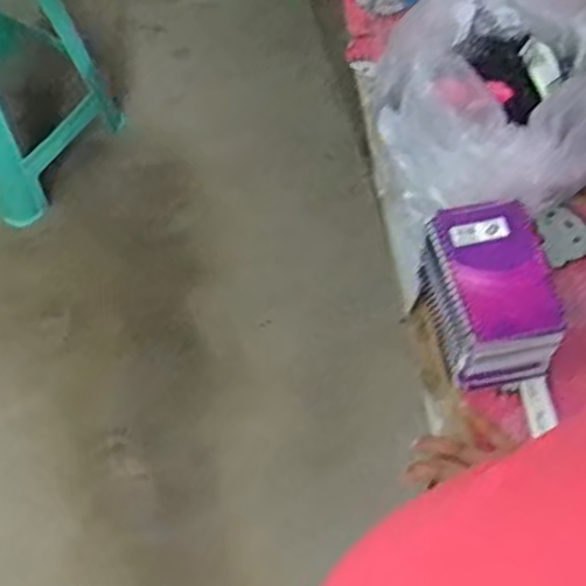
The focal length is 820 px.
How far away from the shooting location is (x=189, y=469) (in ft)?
5.246

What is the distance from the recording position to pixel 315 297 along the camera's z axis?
166.2cm

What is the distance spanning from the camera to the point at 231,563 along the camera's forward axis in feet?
4.579

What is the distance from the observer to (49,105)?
169.4 centimetres

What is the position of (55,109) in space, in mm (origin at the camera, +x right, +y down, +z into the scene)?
(-506, -391, 1708)

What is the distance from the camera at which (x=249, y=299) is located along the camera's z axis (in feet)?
5.471

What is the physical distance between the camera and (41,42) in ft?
5.872

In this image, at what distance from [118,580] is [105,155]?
2.786 ft

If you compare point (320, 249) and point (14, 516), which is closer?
point (14, 516)

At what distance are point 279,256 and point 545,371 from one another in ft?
3.056

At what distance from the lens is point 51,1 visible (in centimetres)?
150.2

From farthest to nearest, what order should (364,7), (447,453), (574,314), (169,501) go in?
(169,501), (364,7), (574,314), (447,453)

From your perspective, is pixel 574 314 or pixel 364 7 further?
pixel 364 7

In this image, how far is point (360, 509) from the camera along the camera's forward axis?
1.330 metres

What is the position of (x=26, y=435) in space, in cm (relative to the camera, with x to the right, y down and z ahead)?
(-50.2, 26.9, 153.2)

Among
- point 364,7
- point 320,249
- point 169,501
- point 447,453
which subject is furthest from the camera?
point 320,249

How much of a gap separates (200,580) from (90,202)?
78.2 centimetres

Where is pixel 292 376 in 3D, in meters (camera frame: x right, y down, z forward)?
(-0.002, 0.165, 1.639)

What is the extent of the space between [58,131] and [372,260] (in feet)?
2.298

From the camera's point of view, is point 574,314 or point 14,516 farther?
point 14,516

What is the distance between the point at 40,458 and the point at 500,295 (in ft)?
3.471

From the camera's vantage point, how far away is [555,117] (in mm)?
753

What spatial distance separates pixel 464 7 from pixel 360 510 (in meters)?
0.804
